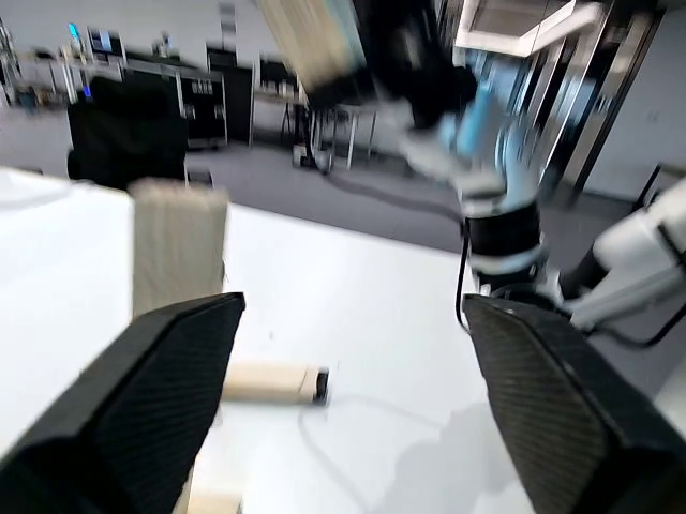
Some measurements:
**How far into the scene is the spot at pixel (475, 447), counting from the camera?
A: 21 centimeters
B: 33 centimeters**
B

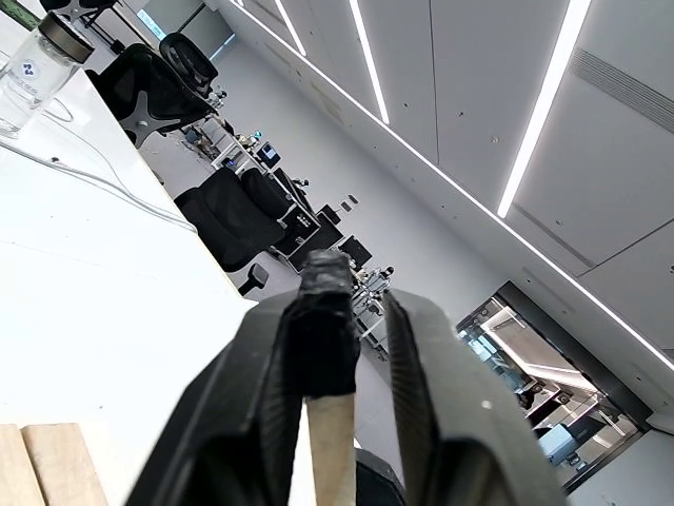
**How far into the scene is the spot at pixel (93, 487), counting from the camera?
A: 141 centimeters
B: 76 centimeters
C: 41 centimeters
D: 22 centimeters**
D

